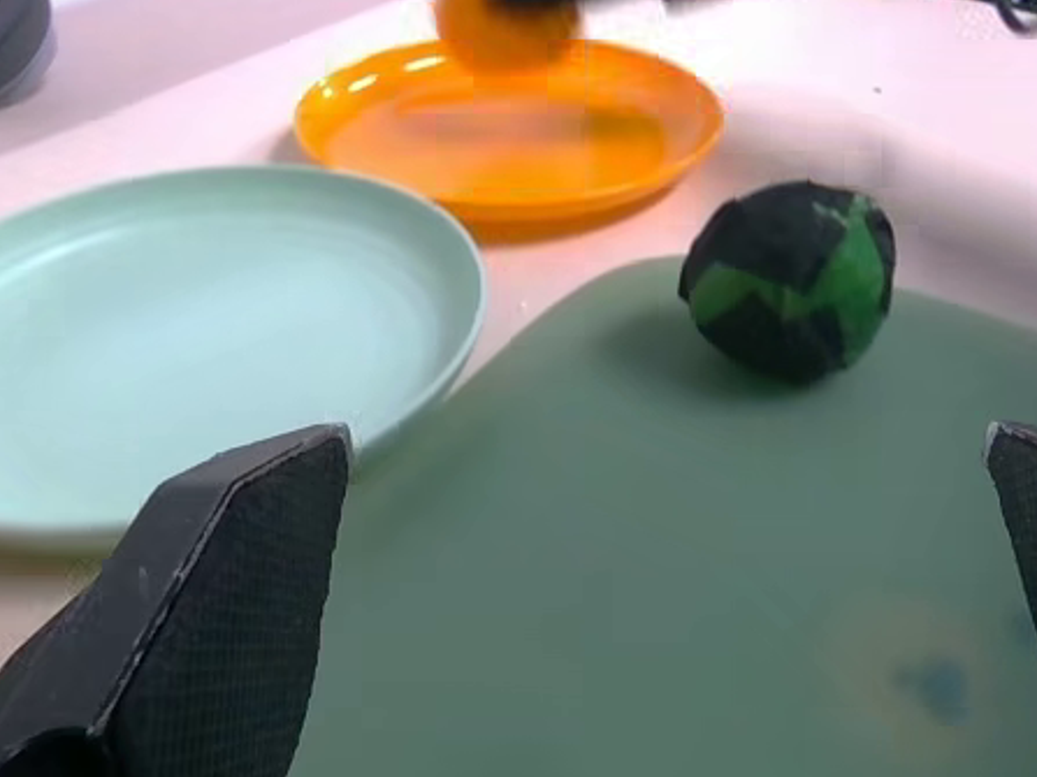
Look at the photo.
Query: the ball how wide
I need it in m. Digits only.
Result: 0.059
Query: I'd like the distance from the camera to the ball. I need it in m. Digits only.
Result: 0.255
